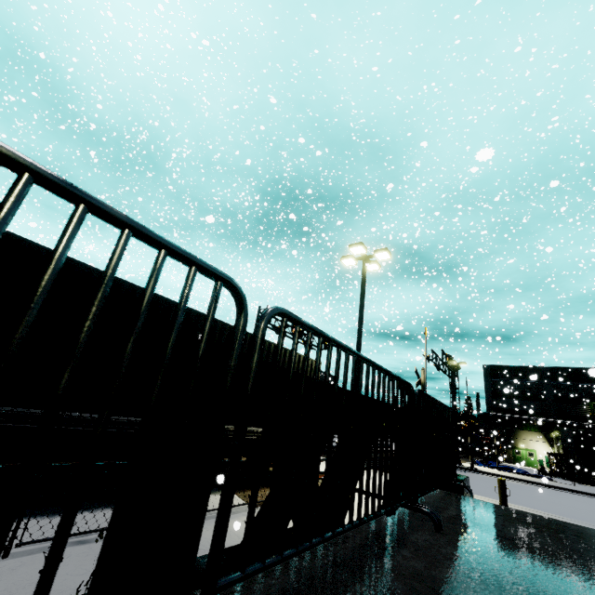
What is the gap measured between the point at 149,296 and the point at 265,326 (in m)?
0.42

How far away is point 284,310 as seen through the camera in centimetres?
114

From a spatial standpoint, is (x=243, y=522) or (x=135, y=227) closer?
(x=135, y=227)

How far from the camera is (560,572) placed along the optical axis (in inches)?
67.4

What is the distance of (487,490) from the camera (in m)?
16.5

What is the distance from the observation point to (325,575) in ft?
4.15

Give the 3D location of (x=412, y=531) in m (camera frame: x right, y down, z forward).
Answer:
(0.78, 1.58, 2.01)

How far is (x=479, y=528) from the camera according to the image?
2.33 metres

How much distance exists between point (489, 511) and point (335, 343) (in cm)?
300

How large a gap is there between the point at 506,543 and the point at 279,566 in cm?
181

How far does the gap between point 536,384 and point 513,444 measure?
10.2 meters

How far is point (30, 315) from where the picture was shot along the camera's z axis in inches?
21.1

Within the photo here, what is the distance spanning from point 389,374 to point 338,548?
3.30 ft

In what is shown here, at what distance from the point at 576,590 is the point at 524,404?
5965 cm

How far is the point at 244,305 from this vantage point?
3.16ft

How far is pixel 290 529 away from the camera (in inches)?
164

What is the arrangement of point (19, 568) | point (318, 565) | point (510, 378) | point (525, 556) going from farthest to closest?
1. point (510, 378)
2. point (19, 568)
3. point (525, 556)
4. point (318, 565)

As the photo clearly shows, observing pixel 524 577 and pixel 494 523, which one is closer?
pixel 524 577

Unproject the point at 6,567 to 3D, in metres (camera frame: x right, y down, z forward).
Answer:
(-3.48, 3.23, 3.55)

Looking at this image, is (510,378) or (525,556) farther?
(510,378)

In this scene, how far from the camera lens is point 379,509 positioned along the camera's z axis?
171cm

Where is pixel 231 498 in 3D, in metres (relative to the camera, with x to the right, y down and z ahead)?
(-0.19, 0.57, 0.85)

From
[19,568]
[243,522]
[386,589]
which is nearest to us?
[386,589]
